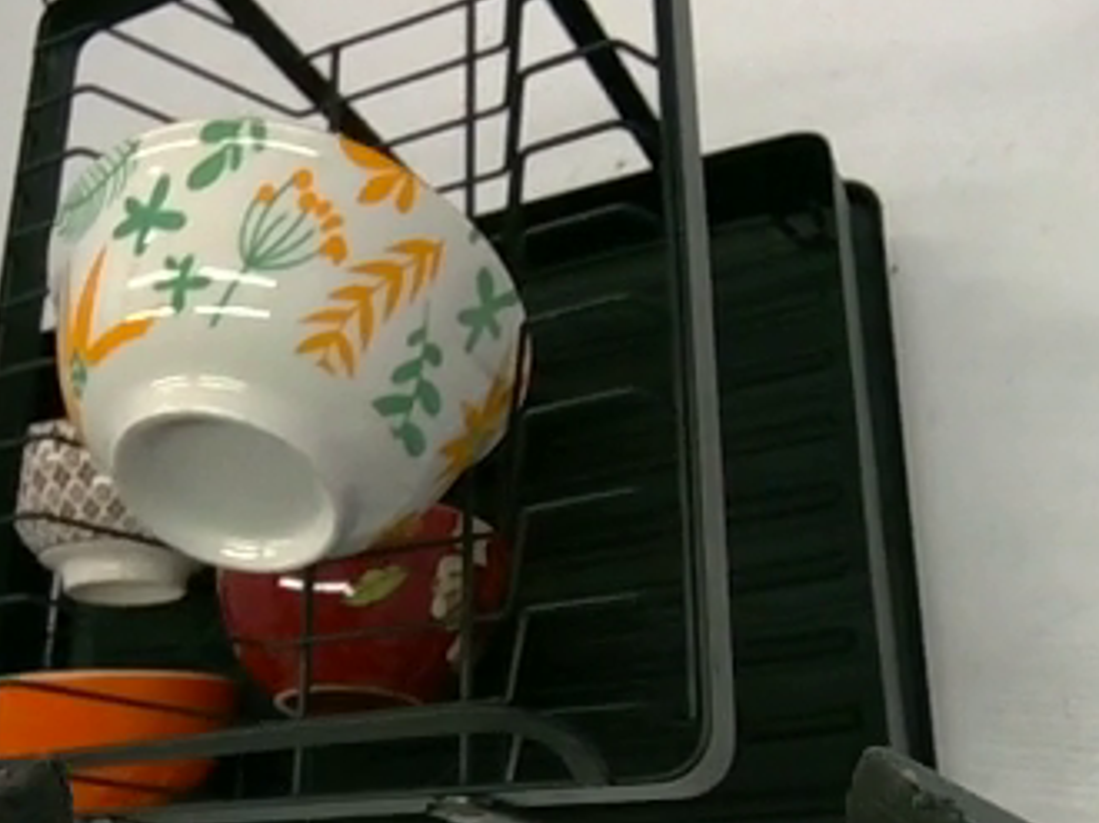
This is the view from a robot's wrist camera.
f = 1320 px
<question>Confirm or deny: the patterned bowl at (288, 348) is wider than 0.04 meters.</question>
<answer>yes</answer>
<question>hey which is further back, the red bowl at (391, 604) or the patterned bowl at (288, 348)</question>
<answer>the red bowl</answer>
